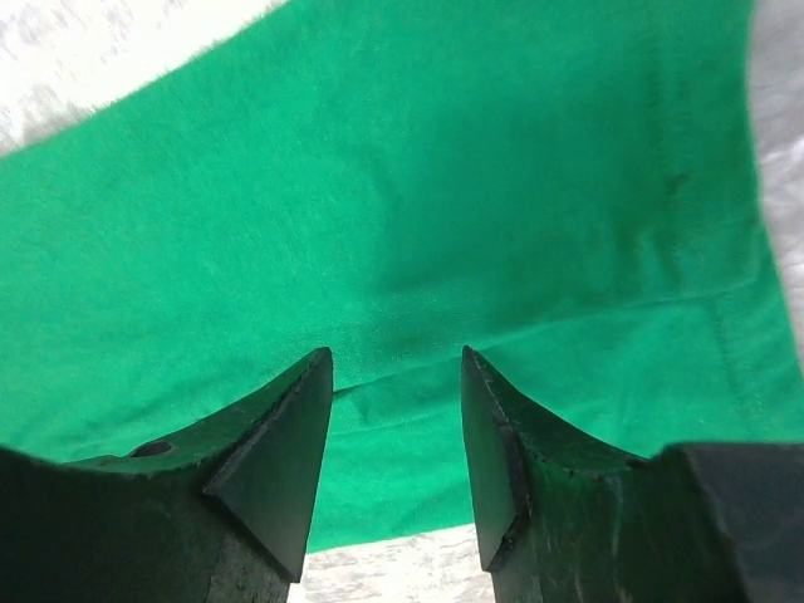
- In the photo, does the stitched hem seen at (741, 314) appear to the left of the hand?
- no
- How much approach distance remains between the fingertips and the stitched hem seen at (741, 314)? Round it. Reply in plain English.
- In the pointing direction, the distance still to close between the jaws and the stitched hem seen at (741, 314) is 2 centimetres.
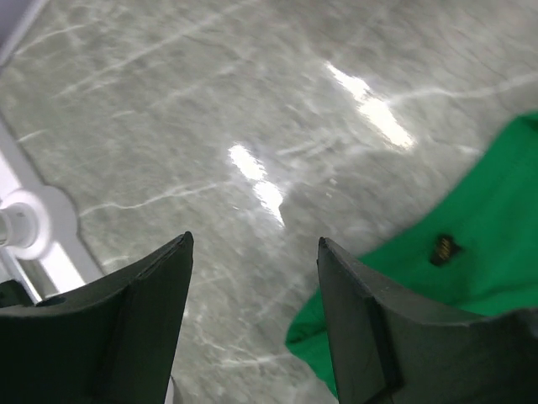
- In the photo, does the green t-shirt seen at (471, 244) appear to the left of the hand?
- no
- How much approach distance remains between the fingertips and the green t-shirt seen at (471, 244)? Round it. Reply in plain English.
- In the pointing direction, the distance still to close between the jaws and the green t-shirt seen at (471, 244) is 2 centimetres.
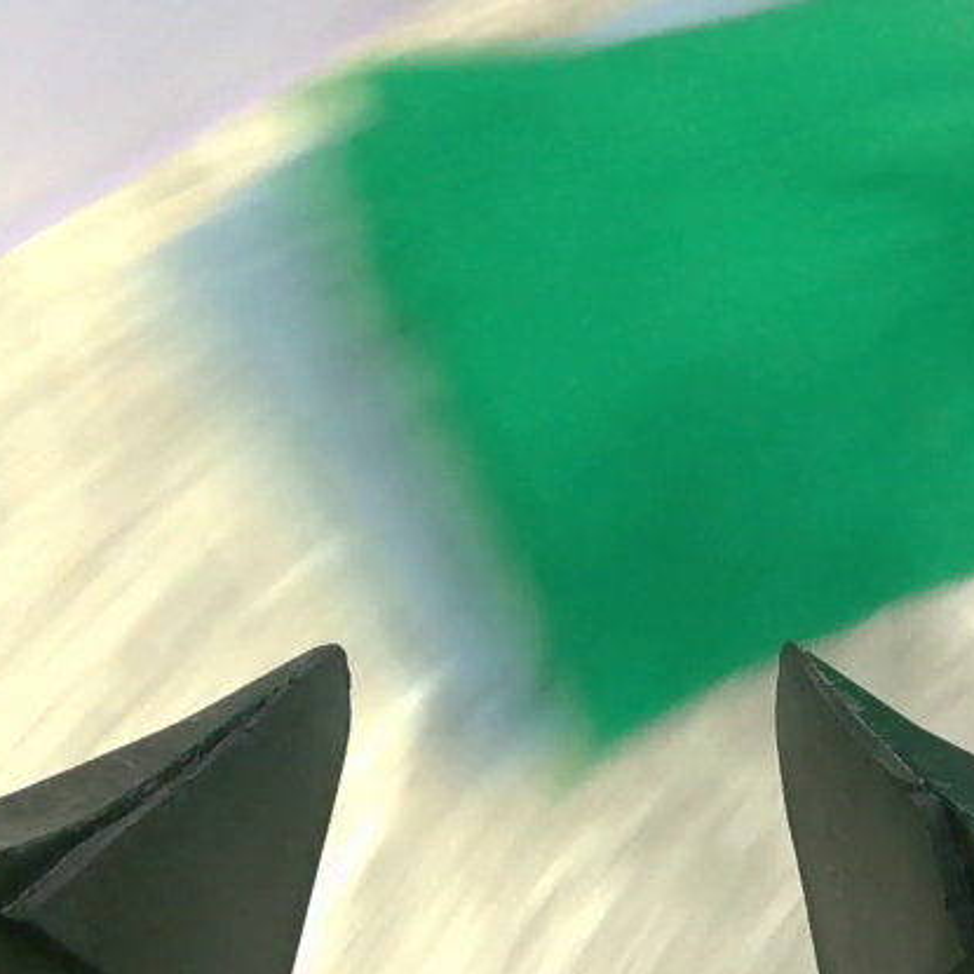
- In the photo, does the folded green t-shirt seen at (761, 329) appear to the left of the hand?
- no
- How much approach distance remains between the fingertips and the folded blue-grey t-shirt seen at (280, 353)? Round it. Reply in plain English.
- In the pointing direction, the distance still to close between the jaws and the folded blue-grey t-shirt seen at (280, 353) is 16 centimetres.
